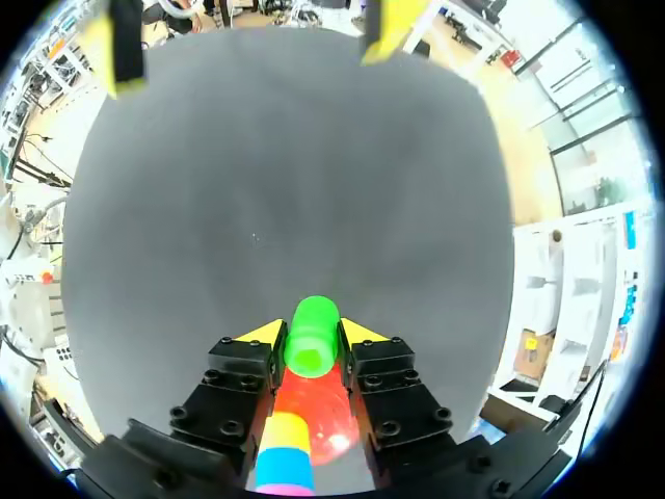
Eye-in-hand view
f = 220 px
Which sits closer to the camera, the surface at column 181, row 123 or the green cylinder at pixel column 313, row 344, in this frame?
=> The green cylinder at pixel column 313, row 344 is nearer the lens.
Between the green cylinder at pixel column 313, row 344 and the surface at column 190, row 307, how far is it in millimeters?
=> Approximately 145 mm.
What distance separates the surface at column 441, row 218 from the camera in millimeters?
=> Somewhere near 212 mm.
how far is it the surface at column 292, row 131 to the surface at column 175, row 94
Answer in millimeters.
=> roughly 176 mm
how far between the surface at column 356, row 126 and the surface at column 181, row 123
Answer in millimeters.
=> Somewhere around 197 mm.
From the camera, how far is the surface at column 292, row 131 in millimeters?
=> About 198 mm.
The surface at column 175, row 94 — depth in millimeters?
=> The camera is 185 mm from the surface at column 175, row 94.
